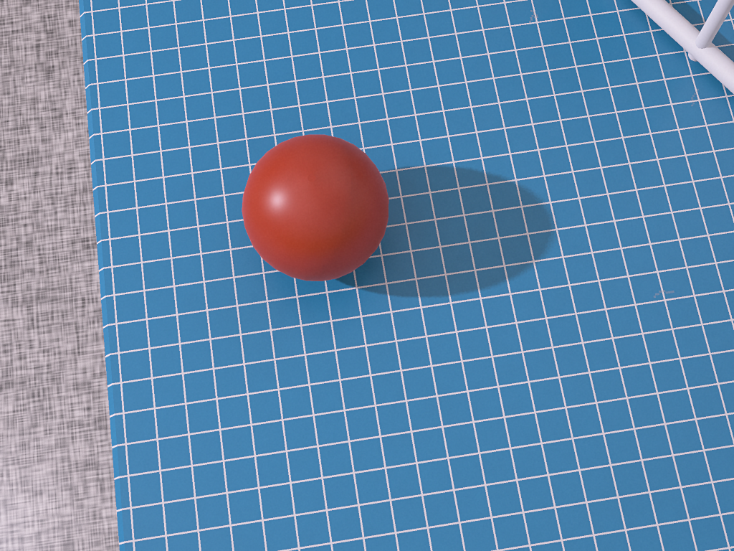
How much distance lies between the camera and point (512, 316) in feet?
1.001

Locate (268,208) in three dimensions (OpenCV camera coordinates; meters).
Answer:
(-0.027, -0.018, 0.276)

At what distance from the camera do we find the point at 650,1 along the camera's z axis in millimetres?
331

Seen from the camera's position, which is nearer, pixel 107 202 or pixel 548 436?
pixel 548 436

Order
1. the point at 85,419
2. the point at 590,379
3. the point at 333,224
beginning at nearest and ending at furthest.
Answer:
the point at 333,224
the point at 590,379
the point at 85,419

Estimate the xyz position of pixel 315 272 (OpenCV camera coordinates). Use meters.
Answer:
(-0.015, -0.001, 0.283)

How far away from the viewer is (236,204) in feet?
1.041

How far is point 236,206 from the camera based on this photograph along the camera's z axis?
1.040 feet

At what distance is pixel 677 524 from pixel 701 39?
15.2 cm

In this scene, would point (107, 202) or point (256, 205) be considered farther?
point (107, 202)

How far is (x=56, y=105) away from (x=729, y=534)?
1.158 m

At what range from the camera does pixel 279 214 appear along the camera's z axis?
0.274 m

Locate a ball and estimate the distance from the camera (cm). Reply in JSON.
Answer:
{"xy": [315, 207], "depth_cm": 27.2}

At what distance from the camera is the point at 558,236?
31.3cm

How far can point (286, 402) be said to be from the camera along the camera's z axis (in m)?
0.297

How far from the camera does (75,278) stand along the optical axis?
1.213m

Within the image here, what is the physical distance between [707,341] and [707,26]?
99 mm
